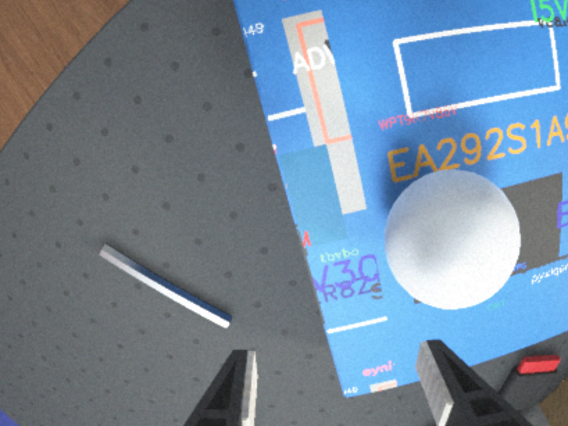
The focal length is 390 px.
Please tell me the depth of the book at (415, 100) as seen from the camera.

roughly 4.6 inches

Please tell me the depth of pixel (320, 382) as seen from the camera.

roughly 8.4 inches

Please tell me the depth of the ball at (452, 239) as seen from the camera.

roughly 3.6 inches

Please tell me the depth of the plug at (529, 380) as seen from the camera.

roughly 7.9 inches

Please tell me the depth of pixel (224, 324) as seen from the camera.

roughly 7.4 inches

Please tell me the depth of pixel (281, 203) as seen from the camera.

roughly 6.7 inches

